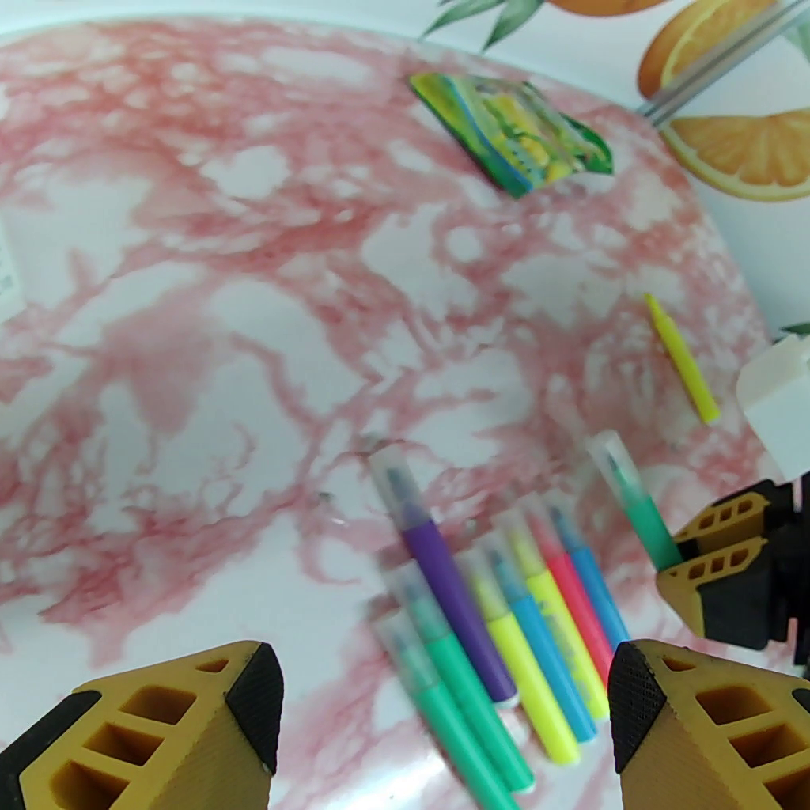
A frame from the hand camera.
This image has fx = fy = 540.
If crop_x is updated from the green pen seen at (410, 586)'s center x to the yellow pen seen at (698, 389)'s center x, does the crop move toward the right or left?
Right
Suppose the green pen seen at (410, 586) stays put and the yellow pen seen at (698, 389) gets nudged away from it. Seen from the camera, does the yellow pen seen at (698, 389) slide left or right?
Right
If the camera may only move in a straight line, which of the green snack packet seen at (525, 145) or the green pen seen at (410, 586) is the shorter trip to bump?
The green pen
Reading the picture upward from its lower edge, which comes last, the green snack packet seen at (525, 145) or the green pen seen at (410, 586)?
The green snack packet
